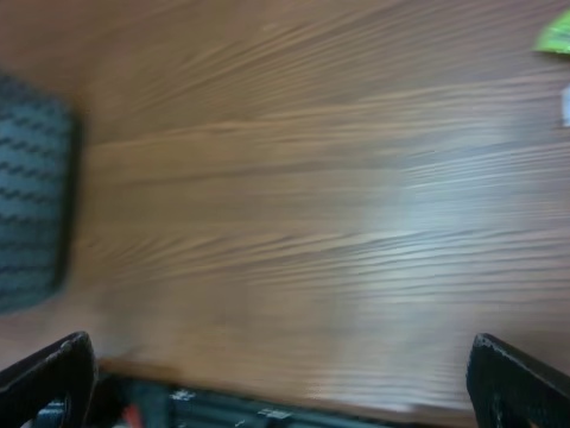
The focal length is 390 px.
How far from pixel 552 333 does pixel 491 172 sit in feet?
0.544

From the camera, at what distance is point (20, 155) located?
1.834 ft

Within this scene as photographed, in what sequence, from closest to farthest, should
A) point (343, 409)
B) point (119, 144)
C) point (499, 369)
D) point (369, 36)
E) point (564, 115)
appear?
1. point (499, 369)
2. point (564, 115)
3. point (343, 409)
4. point (369, 36)
5. point (119, 144)

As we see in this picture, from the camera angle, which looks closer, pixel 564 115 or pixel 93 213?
pixel 564 115

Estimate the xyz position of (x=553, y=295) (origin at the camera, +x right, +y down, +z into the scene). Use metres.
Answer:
(0.259, 0.078, 0.371)

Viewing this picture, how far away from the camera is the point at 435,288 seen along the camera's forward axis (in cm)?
41.6

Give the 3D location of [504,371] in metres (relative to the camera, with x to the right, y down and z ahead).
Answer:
(0.046, 0.033, 0.080)

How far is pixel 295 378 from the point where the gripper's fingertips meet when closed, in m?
0.412

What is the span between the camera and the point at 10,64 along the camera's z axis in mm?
802

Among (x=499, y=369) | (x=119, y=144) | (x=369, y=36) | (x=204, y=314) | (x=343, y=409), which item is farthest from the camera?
(x=119, y=144)

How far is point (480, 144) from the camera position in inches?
16.21

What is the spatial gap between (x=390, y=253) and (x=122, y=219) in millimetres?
423

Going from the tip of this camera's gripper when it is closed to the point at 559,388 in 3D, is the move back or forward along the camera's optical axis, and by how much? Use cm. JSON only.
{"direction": "back", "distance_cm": 2.9}

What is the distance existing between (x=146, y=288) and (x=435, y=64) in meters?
0.497

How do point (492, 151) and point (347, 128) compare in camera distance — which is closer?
point (492, 151)

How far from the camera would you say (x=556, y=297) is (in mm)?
370

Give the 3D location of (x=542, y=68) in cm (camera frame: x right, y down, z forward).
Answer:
(26.4, -15.0, 39.5)

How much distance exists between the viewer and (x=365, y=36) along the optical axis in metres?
0.478

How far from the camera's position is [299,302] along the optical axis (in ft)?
1.571

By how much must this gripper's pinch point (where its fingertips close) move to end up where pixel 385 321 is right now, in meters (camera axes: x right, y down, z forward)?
(0.114, 0.086, 0.339)

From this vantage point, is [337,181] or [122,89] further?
[122,89]

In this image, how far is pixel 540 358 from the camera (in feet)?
1.217

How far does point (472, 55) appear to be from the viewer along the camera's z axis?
424 millimetres

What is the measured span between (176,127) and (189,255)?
197 millimetres

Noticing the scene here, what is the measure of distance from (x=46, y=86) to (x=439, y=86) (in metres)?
0.717

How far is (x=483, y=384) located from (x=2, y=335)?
2.886 ft

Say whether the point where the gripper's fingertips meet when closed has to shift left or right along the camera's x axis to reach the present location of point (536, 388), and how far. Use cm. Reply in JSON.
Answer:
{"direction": "right", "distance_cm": 4.8}
